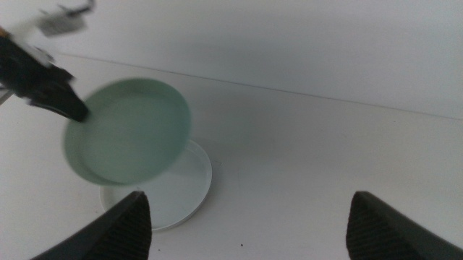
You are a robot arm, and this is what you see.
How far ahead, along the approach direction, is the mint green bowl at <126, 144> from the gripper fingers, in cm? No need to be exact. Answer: 34
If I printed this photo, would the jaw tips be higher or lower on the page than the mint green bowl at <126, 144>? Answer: lower
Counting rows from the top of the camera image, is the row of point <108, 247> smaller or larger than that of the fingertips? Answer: larger
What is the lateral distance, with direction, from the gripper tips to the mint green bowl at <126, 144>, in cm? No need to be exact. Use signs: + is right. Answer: -16
